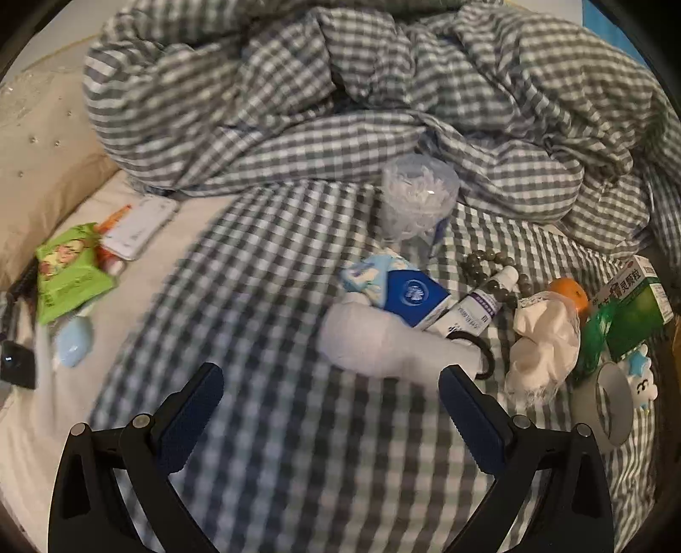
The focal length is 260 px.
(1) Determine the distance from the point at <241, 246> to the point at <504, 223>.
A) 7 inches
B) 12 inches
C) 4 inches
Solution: B
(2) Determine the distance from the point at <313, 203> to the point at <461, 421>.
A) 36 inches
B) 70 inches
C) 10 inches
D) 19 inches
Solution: C
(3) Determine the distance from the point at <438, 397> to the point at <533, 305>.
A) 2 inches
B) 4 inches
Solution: B
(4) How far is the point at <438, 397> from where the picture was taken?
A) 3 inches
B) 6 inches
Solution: B
